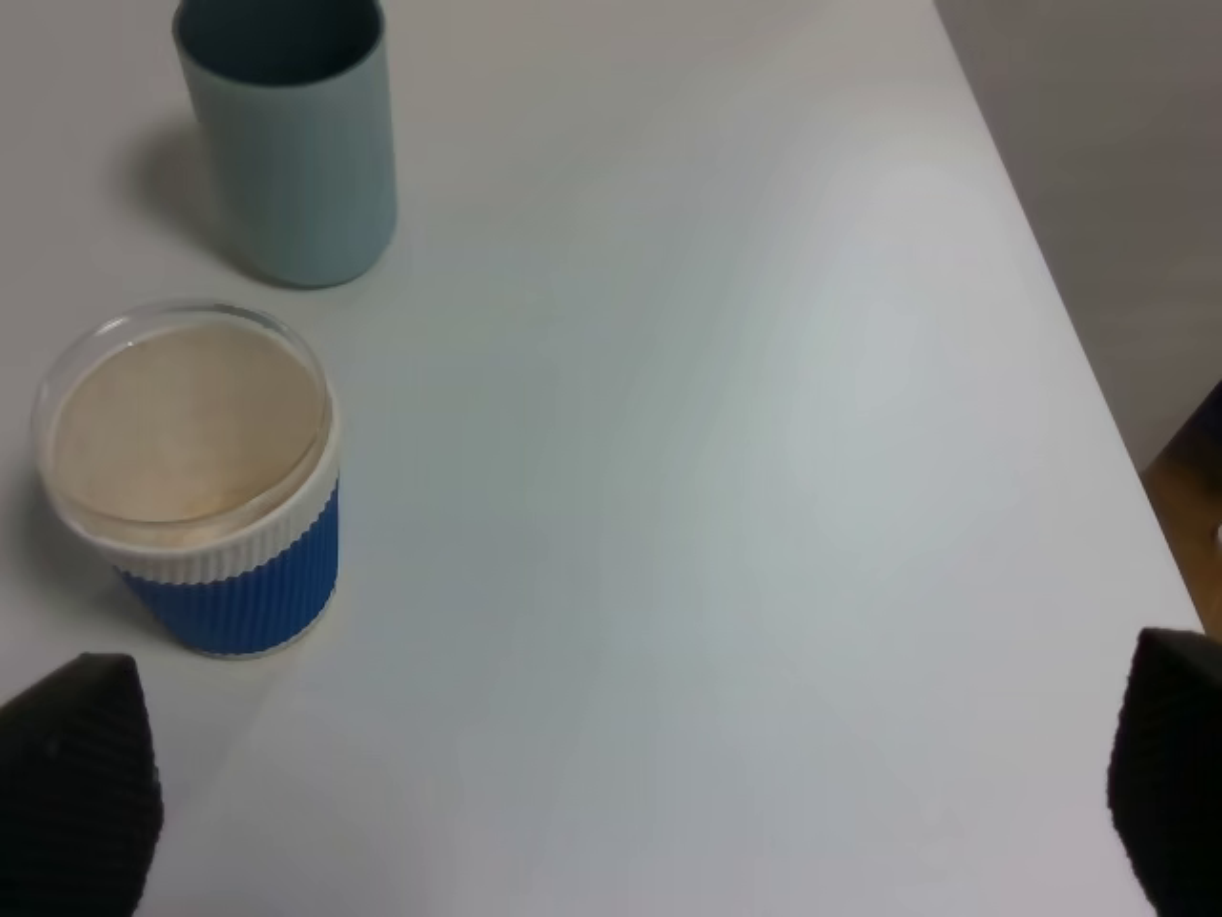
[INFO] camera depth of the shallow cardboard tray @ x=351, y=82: not found
[INFO] teal tumbler position in the image: x=291, y=136
[INFO] the blue-banded white cup @ x=197, y=488 length: 3.9 in
